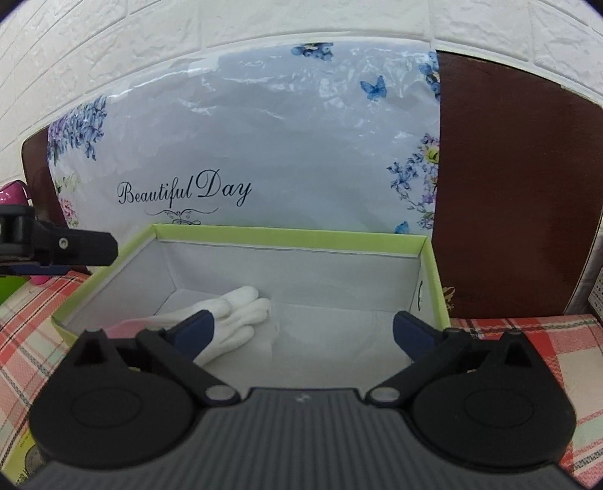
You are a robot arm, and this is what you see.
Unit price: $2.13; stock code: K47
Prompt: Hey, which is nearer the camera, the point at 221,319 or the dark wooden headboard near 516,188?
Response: The dark wooden headboard near 516,188 is closest.

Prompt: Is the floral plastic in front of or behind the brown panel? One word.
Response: front

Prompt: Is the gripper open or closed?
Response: it is open

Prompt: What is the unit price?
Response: $2.13

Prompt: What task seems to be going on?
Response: handling white gloves in a box

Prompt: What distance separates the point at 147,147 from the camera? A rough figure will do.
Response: Roughly 24 centimetres.

